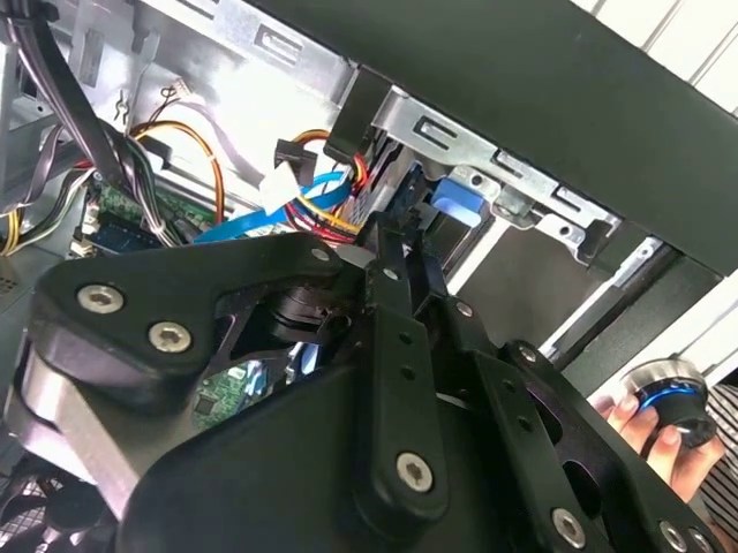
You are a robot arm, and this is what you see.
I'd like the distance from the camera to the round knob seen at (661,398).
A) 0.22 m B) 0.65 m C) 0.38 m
C

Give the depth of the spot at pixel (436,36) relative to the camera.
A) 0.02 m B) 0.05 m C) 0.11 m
C

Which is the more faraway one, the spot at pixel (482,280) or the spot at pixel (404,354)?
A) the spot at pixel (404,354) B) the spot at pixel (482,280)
B

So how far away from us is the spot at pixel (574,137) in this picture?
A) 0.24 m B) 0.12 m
B

